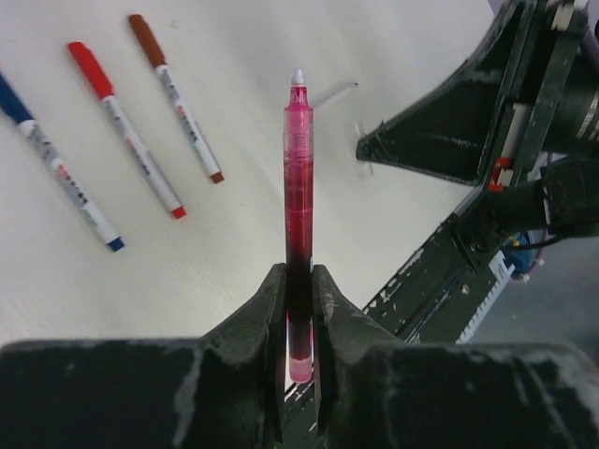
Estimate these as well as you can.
pixel (275, 354) depth value:
3.1 inches
distance camera to pixel (254, 344):
2.9 inches
farther from viewpoint pixel (109, 21) vs pixel (523, 74):
Pixel (109, 21)
pixel (207, 32) rearward offset from pixel (30, 111):
2.9 inches
camera depth of pixel (167, 329):
10.4 inches
